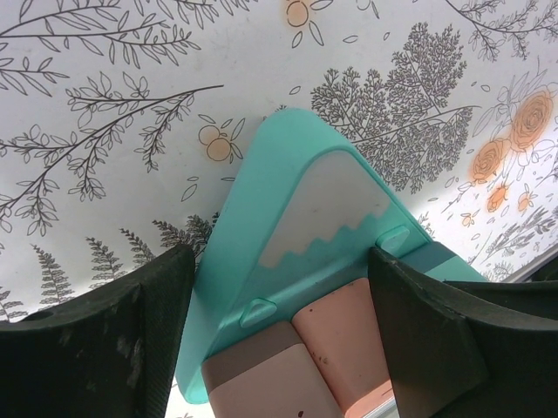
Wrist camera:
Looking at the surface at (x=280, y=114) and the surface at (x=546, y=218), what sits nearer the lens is the surface at (x=280, y=114).
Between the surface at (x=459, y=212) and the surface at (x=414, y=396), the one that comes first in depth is the surface at (x=414, y=396).
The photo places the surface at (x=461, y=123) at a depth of 19.7 centimetres.
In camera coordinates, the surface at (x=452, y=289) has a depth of 9.3 centimetres.
